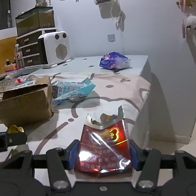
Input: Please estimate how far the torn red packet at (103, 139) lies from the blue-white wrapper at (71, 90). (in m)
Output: That's roughly 0.255 meters.
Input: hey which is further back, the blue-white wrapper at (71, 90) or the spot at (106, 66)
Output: My answer is the spot at (106, 66).
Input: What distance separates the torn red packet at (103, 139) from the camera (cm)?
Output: Around 12.7 centimeters.
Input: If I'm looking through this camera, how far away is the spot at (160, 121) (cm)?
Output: Its depth is about 111.1 centimeters.
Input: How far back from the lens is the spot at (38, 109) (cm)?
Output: Roughly 28.2 centimeters.
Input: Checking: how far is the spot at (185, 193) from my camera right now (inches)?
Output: Close to 1.6 inches.
